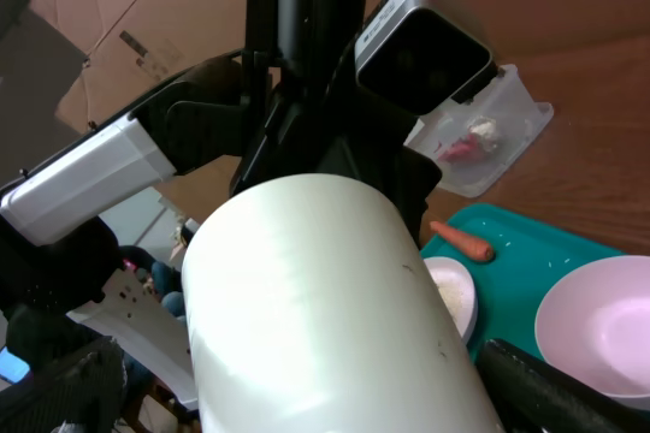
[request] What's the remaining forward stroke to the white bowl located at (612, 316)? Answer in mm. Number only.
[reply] 193
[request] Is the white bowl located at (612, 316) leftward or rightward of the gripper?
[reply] right
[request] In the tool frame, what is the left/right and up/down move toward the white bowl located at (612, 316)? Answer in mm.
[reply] right: 263, then down: 144
